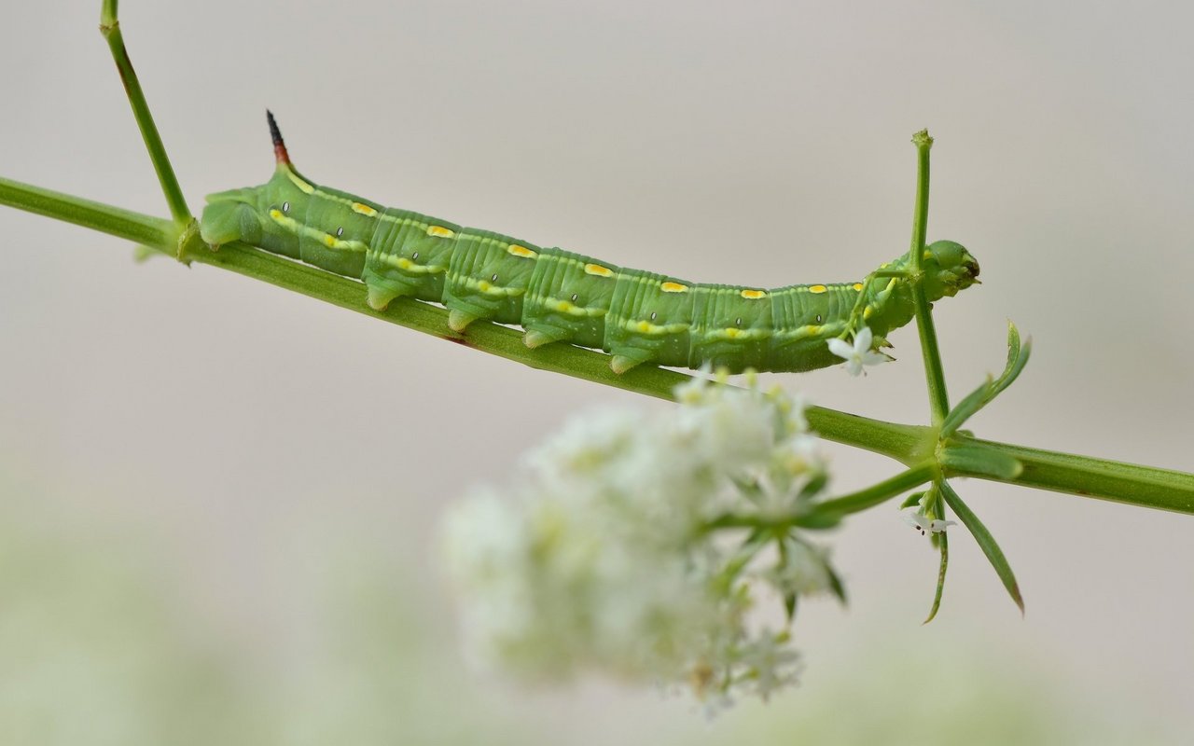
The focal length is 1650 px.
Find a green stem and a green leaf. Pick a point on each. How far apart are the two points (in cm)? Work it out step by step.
Green stem: at (918, 288), depth: about 9.7 cm
Green leaf: at (984, 542), depth: about 9.4 cm
Difference across the image: about 1.5 cm
Depth difference = 9.7 - 9.4 = 0.3 cm
Distance = sqrt(difference across the image^2 + depth difference^2) = sqrt(1.5^2 + 0.3^2) = 1.5 cm
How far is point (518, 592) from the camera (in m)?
0.070
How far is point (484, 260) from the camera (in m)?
0.126
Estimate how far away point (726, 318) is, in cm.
12.4
